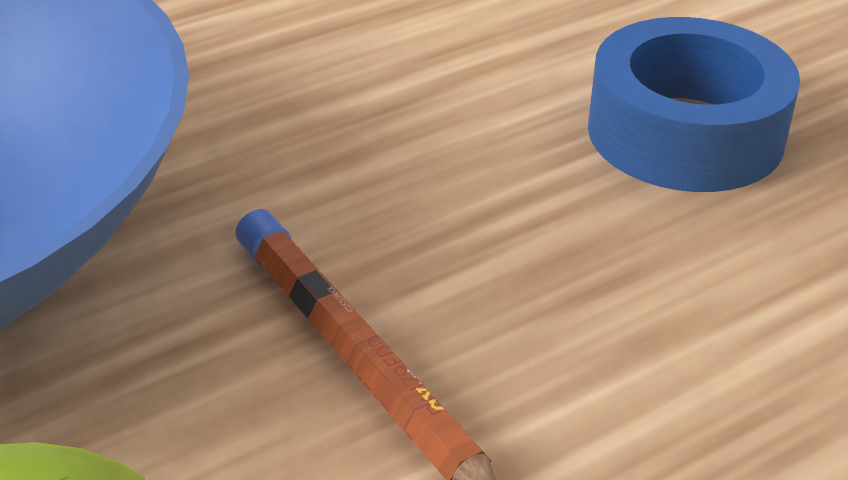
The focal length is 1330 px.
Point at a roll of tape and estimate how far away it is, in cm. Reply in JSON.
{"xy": [689, 131], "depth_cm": 30.1}
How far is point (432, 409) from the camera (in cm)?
24.3
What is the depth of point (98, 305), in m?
0.277
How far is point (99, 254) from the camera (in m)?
0.290
